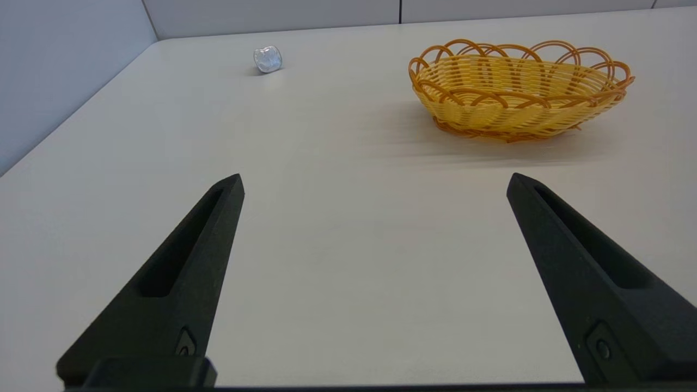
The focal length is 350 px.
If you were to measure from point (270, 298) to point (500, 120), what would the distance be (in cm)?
22.7

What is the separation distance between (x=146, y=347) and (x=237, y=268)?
0.558 feet

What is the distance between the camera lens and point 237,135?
349 mm

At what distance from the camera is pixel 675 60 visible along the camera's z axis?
0.421 meters

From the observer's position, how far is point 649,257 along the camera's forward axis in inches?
8.39

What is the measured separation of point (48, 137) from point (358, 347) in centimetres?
40.7

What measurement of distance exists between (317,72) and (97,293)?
1.120 ft

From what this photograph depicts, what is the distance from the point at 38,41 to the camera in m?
0.377

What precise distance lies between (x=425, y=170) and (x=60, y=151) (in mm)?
360

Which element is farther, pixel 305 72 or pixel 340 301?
pixel 305 72

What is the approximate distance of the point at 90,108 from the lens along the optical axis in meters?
0.418

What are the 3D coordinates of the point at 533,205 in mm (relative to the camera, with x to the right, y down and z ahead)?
(53, 1, 103)

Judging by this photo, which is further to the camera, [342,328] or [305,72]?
[305,72]

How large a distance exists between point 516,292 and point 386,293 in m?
0.075

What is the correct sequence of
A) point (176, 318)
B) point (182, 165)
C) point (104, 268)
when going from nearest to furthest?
point (176, 318) → point (104, 268) → point (182, 165)

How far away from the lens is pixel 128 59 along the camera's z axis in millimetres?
516

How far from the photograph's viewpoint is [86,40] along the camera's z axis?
44.0 centimetres

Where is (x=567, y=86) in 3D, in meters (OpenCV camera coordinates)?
(0.200, -0.107, 0.326)

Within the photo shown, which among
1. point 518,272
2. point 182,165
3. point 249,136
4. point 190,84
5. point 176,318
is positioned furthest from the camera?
point 190,84

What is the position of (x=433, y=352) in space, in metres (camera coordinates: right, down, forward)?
(0.041, 0.078, 0.179)

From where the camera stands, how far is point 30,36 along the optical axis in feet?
1.210

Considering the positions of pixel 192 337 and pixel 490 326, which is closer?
pixel 192 337

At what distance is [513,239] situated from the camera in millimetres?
231
